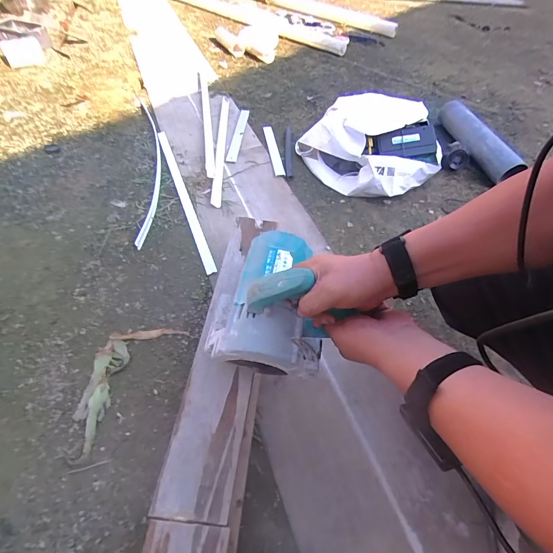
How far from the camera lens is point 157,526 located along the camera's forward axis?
13.99 inches

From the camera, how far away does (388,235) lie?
0.82m

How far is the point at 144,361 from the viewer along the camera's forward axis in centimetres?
58.4

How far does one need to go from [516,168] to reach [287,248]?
0.82m

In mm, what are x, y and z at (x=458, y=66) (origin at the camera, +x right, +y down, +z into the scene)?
(836, -960, 1480)

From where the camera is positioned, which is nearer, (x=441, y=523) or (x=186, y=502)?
(x=186, y=502)

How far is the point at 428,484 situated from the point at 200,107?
1279 mm

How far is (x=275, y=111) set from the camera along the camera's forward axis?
1195 mm

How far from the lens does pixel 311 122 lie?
1.18 metres

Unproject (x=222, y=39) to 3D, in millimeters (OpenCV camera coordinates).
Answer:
(-262, -1162, 1614)

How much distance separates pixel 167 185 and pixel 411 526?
2.961 ft

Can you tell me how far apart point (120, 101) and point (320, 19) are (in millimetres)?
1369

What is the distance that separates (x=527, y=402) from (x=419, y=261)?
15.5 centimetres

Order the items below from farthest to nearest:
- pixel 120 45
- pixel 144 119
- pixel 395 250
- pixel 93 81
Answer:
pixel 120 45
pixel 93 81
pixel 144 119
pixel 395 250

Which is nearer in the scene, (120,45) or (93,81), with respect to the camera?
(93,81)

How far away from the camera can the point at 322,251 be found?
0.78 meters

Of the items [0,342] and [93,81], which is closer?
[0,342]

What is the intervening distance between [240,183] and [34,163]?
1.887 feet

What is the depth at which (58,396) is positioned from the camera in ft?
1.77

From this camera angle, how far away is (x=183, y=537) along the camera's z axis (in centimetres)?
35.0

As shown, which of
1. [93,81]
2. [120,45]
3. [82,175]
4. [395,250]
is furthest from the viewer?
[120,45]

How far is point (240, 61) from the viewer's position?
1.47 meters

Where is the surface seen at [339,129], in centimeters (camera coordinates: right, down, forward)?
(17.4, -40.2, 89.4)
